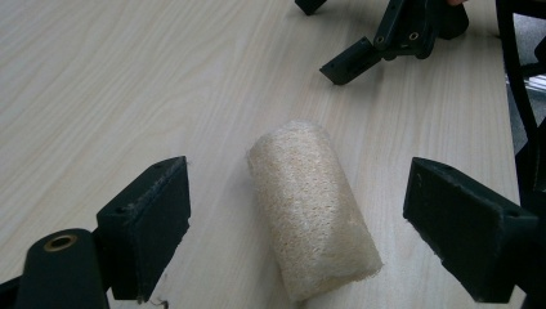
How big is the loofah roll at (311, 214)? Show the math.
True span ≈ 7.9 cm
Endpoints: (280, 128), (338, 288)
Span in pixels = √((338 - 280)² + (288 - 128)²) = 170 px
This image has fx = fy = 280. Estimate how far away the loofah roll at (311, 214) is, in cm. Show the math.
Depth = focal length × true span / span in pixels = 280 × 7.9 / 170 = 13.0 cm
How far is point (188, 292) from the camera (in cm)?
15.0
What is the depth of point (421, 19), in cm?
18.3
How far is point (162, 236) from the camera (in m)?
0.078
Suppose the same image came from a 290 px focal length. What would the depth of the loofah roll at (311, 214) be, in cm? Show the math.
Depth = focal length × true span / span in pixels = 290 × 7.9 / 170 = 13.5 cm
